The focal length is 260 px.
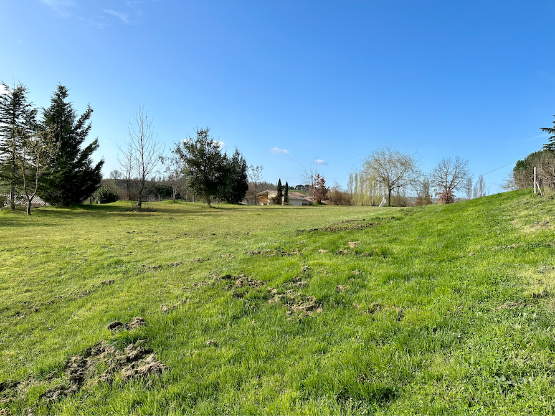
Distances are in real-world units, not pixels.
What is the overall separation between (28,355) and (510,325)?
502 centimetres

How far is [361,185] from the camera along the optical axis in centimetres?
4116

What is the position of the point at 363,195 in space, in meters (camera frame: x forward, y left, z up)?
(41.50, -13.97, 2.08)

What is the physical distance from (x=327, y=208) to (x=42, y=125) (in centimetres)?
2713

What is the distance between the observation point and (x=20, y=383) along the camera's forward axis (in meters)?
2.51

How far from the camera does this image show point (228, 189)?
27.4 meters

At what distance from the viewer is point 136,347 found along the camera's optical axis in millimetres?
2842

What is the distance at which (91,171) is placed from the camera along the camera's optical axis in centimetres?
2270

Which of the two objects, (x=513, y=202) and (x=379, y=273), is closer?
(x=379, y=273)

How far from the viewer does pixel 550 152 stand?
29.8 m

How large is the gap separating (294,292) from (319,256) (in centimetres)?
199

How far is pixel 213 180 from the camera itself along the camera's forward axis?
25938 millimetres

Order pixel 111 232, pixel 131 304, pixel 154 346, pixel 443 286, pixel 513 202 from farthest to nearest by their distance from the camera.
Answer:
pixel 111 232
pixel 513 202
pixel 131 304
pixel 443 286
pixel 154 346

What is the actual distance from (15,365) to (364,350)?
3.69 meters

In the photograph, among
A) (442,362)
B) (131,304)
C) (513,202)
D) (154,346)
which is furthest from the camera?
(513,202)

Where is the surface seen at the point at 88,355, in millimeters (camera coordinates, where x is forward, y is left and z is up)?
(2826, 2090, -1638)

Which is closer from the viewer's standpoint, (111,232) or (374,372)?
(374,372)

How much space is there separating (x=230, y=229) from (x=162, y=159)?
62.8 feet

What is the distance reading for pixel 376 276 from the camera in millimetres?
4191

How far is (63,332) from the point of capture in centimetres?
336

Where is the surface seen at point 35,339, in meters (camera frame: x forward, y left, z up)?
(3.26, 3.08, -1.68)

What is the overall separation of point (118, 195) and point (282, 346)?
39624 millimetres

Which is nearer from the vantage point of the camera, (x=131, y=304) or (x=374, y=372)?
(x=374, y=372)
